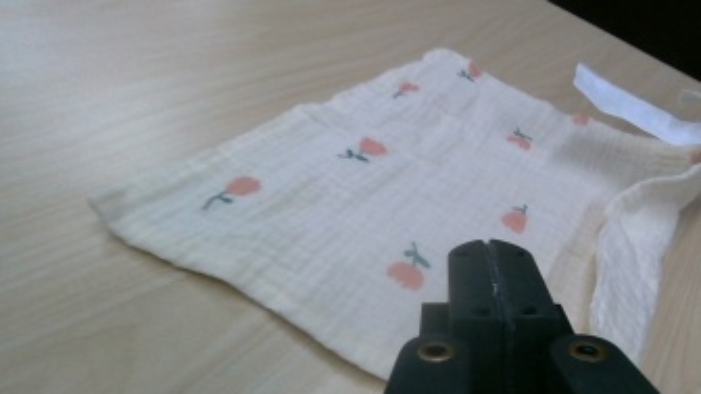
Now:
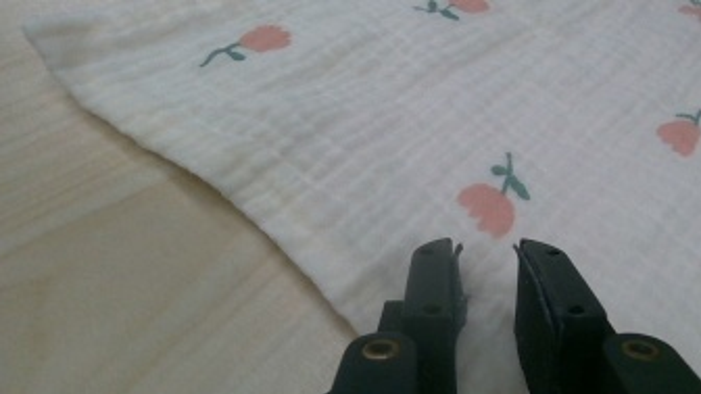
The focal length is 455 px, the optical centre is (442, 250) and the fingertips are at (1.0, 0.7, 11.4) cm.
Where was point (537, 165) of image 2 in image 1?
[432, 248]
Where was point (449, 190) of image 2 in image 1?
[380, 269]
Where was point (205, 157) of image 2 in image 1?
[224, 267]
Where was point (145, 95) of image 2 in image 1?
[171, 232]
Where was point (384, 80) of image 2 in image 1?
[327, 206]
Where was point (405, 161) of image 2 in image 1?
[350, 256]
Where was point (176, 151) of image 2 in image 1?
[203, 266]
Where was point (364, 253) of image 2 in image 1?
[335, 312]
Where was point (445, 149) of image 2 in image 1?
[373, 245]
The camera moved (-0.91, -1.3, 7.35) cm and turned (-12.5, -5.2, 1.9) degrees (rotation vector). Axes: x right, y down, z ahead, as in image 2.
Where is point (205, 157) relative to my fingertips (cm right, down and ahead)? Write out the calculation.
Same point in image 1: (224, 267)
Lens distortion: small
Corrected for the turn = (224, 267) rotated by (12.5, 5.2, -1.9) degrees = (269, 174)
Parallax in x = 269 - 205 = 64 px
Pixels from centre = 269 - 442 = -173 px
Depth = (focal length · move right - pixels from centre · move ahead) / parallax = (455 · (-0.91) - (-173) · 7.35) / 64 = (-414.05 - (-1271.55)) / 64 = 857.5 / 64 = 13.4 cm
Right of the camera = (x - centre x) · depth / focal length = (205 - 442) · 13.4 / 455 = -7.0 cm
Down from the camera = (y - centre y) · depth / focal length = (157 - 250) · 13.4 / 455 = -2.7 cm
From the fingertips = (right, down, depth) - fingertips = (-7.0, -2.7, 13.4) - (1.0, 0.7, 11.4) = (-8.0, -3.4, 2.0) cm
Is that point where the fingertips would close? no
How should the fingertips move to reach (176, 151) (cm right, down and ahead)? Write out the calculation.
Same point in image 1: (203, 266)
Lens distortion: small
Corrected for the turn = (203, 266) rotated by (12.5, 5.2, -1.9) degrees = (250, 174)
Parallax in x = 250 - 176 = 74 px
Pixels from centre = 250 - 442 = -192 px
Depth = (focal length · move right - pixels from centre · move ahead) / parallax = (455 · (-0.91) - (-192) · 7.35) / 74 = (-414.05 - (-1411.2)) / 74 = 997.15 / 74 = 13.5 cm
Right of the camera = (x - centre x) · depth / focal length = (176 - 442) · 13.5 / 455 = -7.9 cm
Down from the camera = (y - centre y) · depth / focal length = (151 - 250) · 13.5 / 455 = -2.9 cm
From the fingertips = (right, down, depth) - fingertips = (-7.9, -2.9, 13.5) - (1.0, 0.7, 11.4) = (-8.9, -3.6, 2.1) cm
Is that point where the fingertips would close? no
